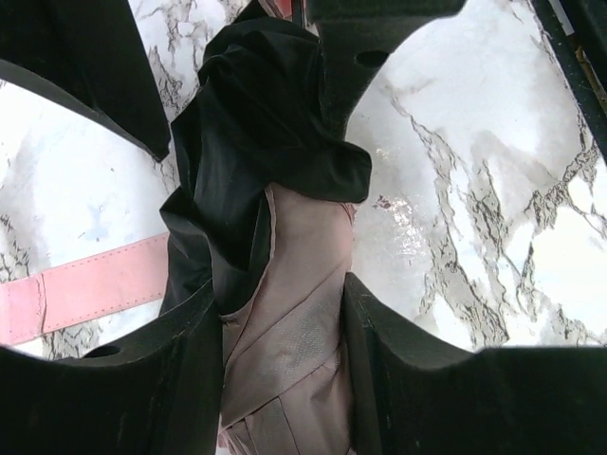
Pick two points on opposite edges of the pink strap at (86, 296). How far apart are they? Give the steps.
True size ≈ 2.9 cm
Opposite edges: (75, 262), (93, 318)
Size in the image = √((93 - 75)² + (318 - 262)²) = 59 px
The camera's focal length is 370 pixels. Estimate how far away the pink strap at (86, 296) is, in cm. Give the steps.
Depth = focal length · true size / size in the image = 370 · 2.9 / 59 = 18.2 cm
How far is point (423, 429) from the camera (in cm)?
5.6
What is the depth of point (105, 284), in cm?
17.5
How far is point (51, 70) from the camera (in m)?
0.103
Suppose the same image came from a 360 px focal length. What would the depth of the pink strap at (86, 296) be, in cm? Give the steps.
Depth = focal length · true size / size in the image = 360 · 2.9 / 59 = 17.7 cm
